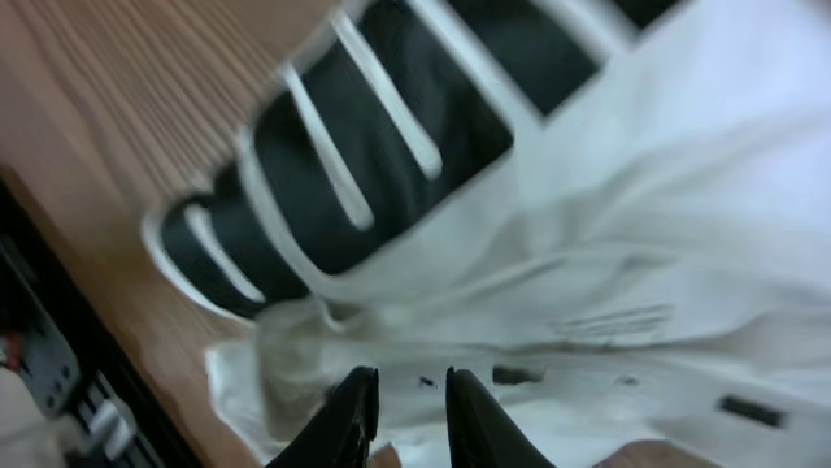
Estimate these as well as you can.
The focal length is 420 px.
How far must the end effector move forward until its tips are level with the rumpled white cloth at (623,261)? Estimated 3.6 cm.
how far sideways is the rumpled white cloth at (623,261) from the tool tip About 6.1 cm to the right, I think.
